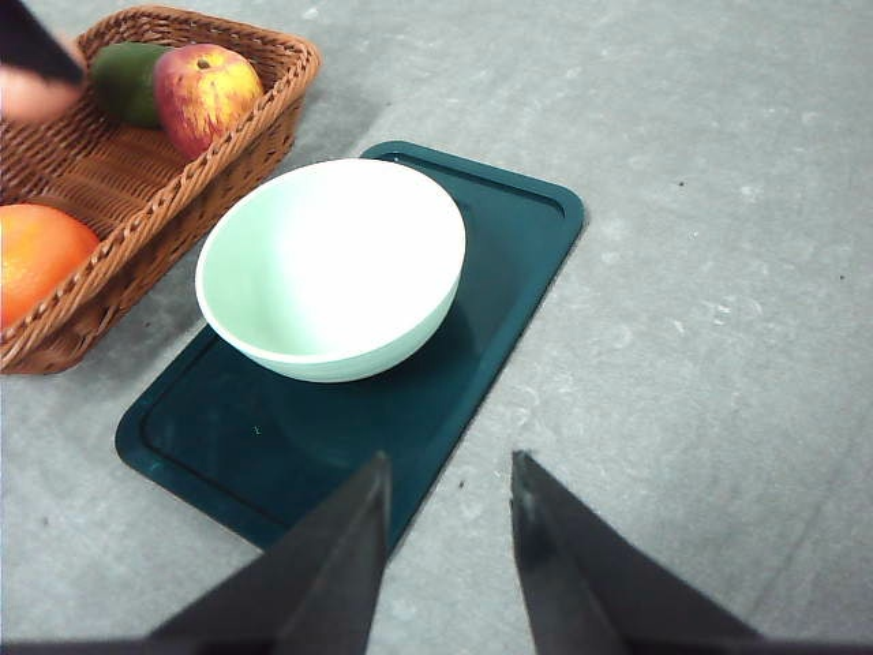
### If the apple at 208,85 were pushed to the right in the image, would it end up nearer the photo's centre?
Yes.

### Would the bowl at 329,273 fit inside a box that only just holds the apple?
No.

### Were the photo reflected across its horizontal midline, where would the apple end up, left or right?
Left.

